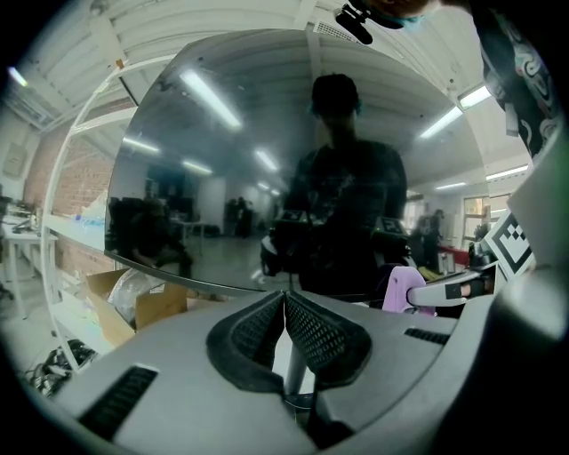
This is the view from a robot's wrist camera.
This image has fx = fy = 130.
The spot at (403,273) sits 144 millimeters from the camera.
